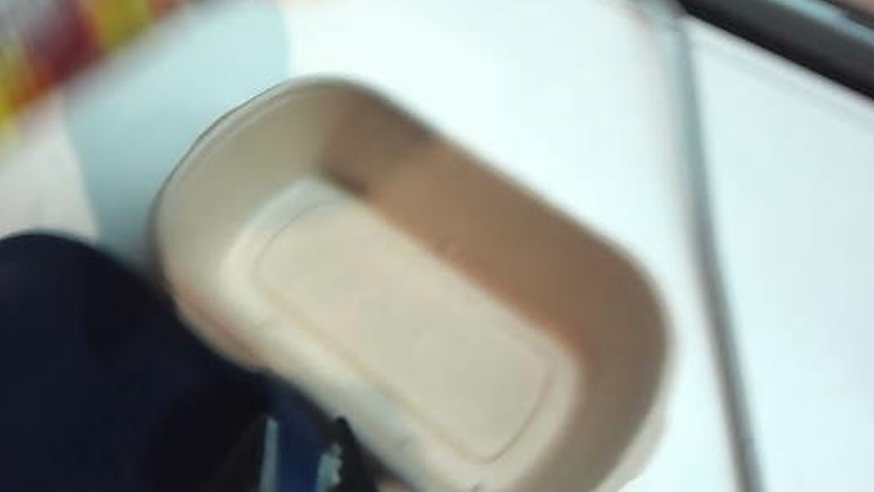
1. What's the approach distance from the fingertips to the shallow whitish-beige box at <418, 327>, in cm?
15.7 cm or so.
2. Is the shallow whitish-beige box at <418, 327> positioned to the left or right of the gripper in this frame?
From what I can see, right.
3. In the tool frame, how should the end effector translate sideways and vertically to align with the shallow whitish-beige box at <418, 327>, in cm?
Shift 2.5 cm right and 14.0 cm down.
